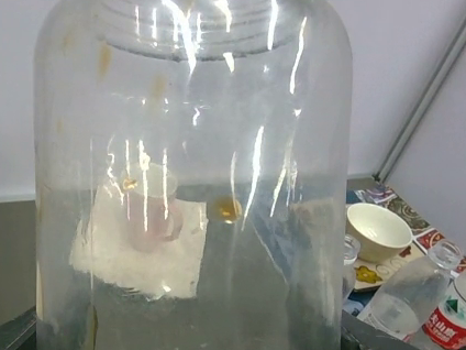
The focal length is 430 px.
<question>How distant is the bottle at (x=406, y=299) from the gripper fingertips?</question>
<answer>about 43.9 centimetres</answer>
